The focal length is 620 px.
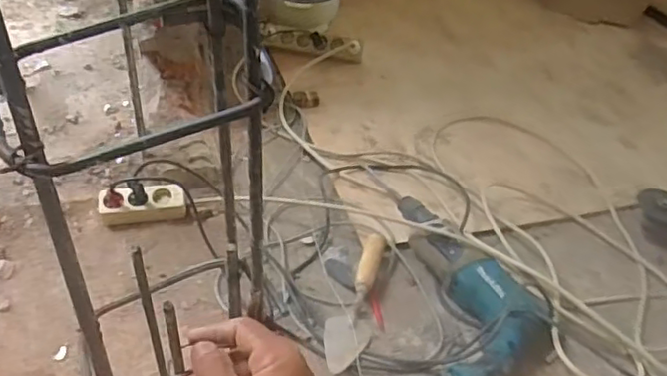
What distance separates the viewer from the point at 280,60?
154.3 cm

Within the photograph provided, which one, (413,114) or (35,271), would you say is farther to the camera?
(413,114)

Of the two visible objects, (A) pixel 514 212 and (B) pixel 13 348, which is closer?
(B) pixel 13 348

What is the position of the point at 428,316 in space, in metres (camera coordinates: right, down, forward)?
(0.154, 0.211, 1.029)

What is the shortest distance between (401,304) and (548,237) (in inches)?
13.28

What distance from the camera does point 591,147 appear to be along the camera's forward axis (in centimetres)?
139.8

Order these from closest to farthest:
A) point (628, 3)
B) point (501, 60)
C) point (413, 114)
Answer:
point (413, 114), point (501, 60), point (628, 3)

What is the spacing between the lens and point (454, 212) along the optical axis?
1.176m

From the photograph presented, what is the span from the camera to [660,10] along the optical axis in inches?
73.38

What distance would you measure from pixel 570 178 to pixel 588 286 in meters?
0.288

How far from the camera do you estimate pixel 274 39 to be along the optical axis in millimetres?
1571

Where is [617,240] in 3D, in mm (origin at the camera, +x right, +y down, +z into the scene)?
(526, 98, 1197)

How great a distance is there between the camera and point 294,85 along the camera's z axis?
1.472 m

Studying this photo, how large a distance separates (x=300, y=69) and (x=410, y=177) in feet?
1.461

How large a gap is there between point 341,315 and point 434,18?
1.013 meters

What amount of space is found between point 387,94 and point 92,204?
72.9cm

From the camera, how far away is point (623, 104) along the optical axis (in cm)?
152.3

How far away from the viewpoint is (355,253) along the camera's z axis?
105.3cm

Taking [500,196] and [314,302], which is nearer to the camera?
[314,302]

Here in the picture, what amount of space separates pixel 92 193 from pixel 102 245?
12.8 cm

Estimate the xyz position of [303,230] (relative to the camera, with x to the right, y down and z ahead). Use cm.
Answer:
(-5.5, 7.7, 111.9)

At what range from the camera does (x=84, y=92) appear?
1.368 metres

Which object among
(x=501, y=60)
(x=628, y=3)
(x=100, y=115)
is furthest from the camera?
(x=628, y=3)
